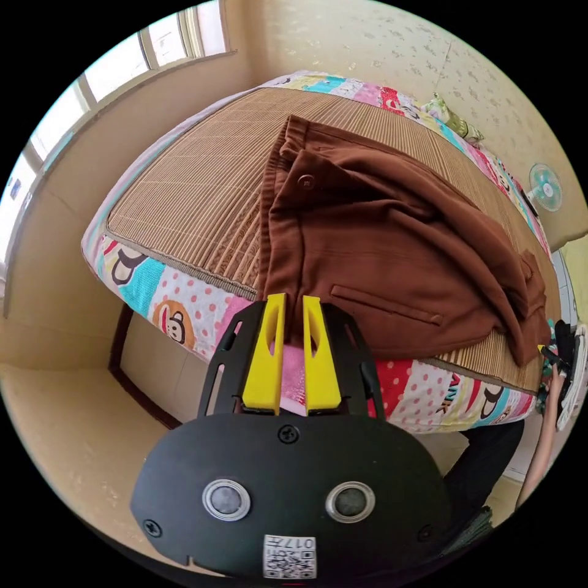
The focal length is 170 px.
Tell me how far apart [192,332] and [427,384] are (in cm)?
32.8

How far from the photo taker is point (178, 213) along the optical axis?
0.789ft

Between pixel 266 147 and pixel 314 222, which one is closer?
pixel 314 222

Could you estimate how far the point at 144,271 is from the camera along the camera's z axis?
0.707 ft

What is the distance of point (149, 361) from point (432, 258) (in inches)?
55.27

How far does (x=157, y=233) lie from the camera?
9.23 inches

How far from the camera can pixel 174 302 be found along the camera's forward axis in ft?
0.675

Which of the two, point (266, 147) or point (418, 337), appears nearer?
point (418, 337)

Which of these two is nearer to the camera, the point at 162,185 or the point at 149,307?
the point at 149,307

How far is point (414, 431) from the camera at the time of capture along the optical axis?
0.600ft

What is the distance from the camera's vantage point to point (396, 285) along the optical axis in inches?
7.68

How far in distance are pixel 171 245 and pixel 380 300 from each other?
0.312 metres

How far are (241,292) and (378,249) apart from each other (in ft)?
0.615

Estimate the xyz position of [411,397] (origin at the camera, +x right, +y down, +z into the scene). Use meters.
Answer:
(0.153, 0.130, 0.178)

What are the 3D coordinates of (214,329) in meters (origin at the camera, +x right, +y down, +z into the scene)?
(-0.105, 0.037, 0.203)

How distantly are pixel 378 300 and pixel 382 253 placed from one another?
6.4 centimetres

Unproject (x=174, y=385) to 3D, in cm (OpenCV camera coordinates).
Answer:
(-74.7, 51.9, 82.0)

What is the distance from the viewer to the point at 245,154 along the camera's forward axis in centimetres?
27.5

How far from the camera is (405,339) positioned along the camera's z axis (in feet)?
0.615

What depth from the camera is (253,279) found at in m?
0.216

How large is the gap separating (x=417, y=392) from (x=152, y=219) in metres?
0.525
